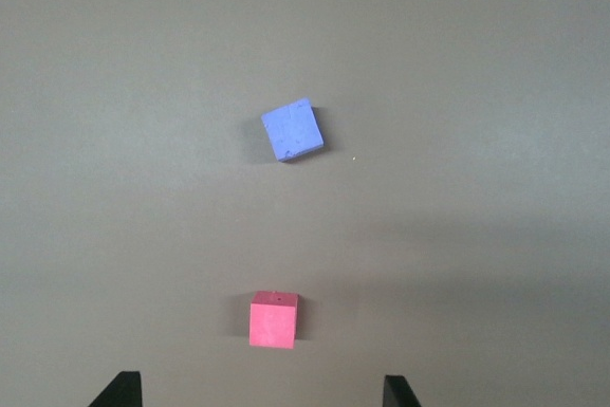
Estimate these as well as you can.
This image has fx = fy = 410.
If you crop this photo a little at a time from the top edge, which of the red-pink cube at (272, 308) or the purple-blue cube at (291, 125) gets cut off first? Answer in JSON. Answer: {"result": "the purple-blue cube"}
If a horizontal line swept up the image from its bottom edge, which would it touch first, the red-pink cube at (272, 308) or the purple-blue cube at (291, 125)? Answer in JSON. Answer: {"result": "the red-pink cube"}
